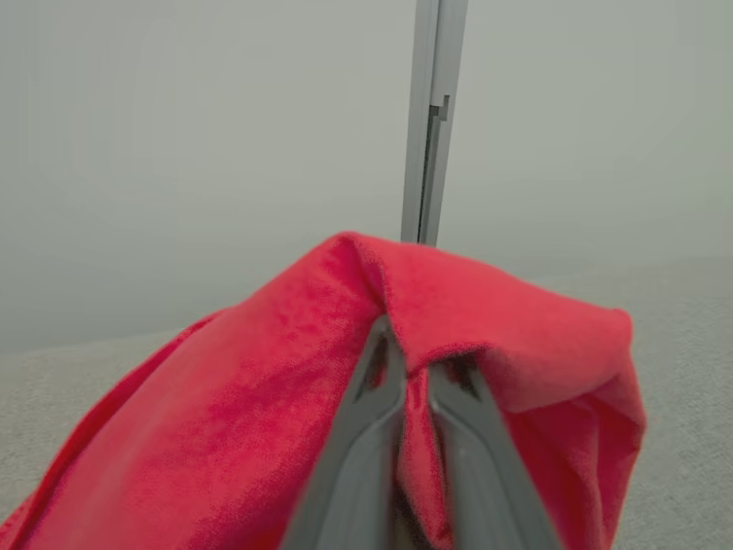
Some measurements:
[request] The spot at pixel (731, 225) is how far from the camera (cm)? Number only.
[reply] 93.7
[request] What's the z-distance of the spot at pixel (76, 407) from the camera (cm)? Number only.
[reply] 33.6
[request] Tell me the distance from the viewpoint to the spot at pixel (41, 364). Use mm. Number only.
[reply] 386
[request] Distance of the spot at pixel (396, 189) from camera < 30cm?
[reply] no
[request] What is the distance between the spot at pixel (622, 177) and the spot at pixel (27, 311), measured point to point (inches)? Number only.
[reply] 36.5
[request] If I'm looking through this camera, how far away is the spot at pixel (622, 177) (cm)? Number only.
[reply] 80.8
